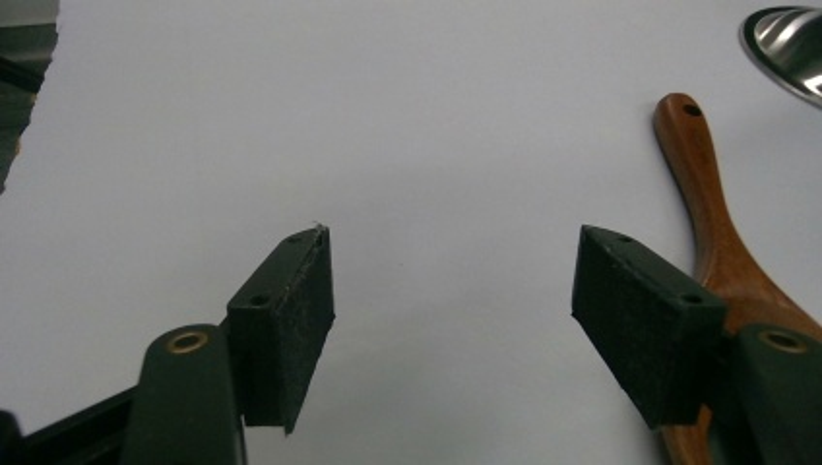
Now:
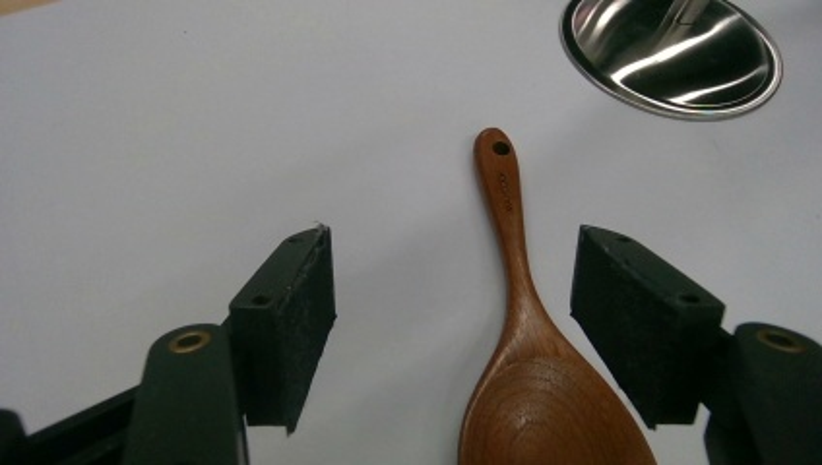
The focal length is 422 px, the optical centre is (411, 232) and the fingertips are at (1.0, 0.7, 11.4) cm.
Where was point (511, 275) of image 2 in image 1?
[710, 220]
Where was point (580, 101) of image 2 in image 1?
[765, 97]
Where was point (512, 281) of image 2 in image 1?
[713, 225]
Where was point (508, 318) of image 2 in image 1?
[710, 256]
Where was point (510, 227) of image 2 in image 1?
[708, 176]
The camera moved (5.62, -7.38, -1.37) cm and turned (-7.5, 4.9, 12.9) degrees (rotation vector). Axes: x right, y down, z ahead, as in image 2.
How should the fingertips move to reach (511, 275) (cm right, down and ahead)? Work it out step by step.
Match in image 1: (710, 220)
Lens distortion: small
With the camera's turn undone = (710, 220) rotated by (7.5, -4.9, -12.9) degrees = (649, 106)
Disparity in y = 106 - 275 = -169 px
Pixels from centre = 106 - 232 = -126 px
Depth = (focal length · move down - pixels from centre · move ahead) / disparity = (422 · (-7.38) - (-126) · (-1.37)) / (-169) = (-3114.36 - 172.62) / (-169) = -3286.98 / (-169) = 19.4 cm
Right of the camera = (x - centre x) · depth / focal length = (511 - 411) · 19.4 / 422 = 4.6 cm
Down from the camera = (y - centre y) · depth / focal length = (275 - 232) · 19.4 / 422 = 2.0 cm
From the fingertips = (right, down, depth) - fingertips = (4.6, 2.0, 19.4) - (1.0, 0.7, 11.4) = (3.6, 1.3, 8.0) cm
Would closing now pinch that exact spot? no
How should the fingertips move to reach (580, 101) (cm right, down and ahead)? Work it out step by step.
Match in image 1: (765, 97)
Lens distortion: small
With the camera's turn undone = (765, 97) rotated by (7.5, -4.9, -12.9) degrees = (683, -29)
Disparity in y = -29 - 101 = -130 px
Pixels from centre = -29 - 232 = -261 px
Depth = (focal length · move down - pixels from centre · move ahead) / disparity = (422 · (-7.38) - (-261) · (-1.37)) / (-130) = (-3114.36 - 357.57) / (-130) = -3471.93 / (-130) = 26.7 cm
Right of the camera ≈ 10.8 cm
Down from the camera ≈ -8.4 cm
From the fingertips = (right, down, depth) - fingertips = (10.8, -8.4, 26.7) - (1.0, 0.7, 11.4) = (9.8, -9.1, 15.3) cm
Would closing now pinch that exact spot? no
